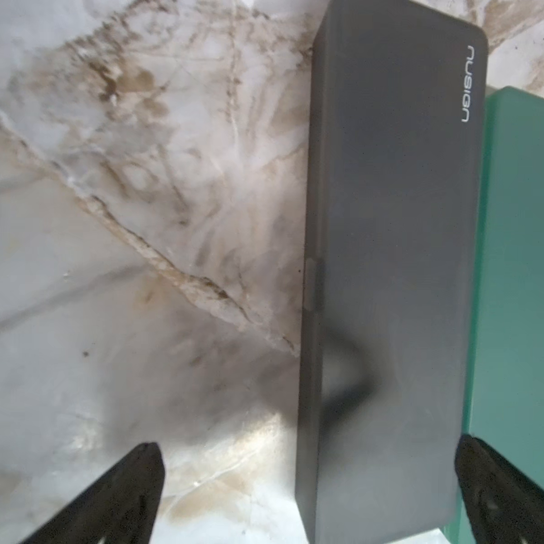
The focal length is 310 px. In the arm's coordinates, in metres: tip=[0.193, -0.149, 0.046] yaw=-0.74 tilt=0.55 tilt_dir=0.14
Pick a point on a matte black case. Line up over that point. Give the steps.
Matte black case: pixel (395, 146)
Where the gripper would land: (278, 404)
Error right in the image ≈ 0.036 m
Error up in the image ≈ 0.095 m
Image right, in the arm's axes = (cos(yaw), sin(yaw)) = (cos(-0.74), sin(-0.74)) = (0.738, -0.674)
Image up, in the arm's axes = (-sin(yaw), cos(yaw)) = (0.674, 0.738)
Move = error right × image right + error up × image up = 0.036 × (0.738, -0.674) + 0.095 × (0.674, 0.738) = (0.091, 0.046) m
New position = tip + move = (0.193, -0.149) + (0.091, 0.046) = (0.284, -0.103) m
Length of the move = √(0.091² + 0.046²) = 0.102 m
Lined up already (within 0.02 m)? 0.102 ≥ 0.02, so no
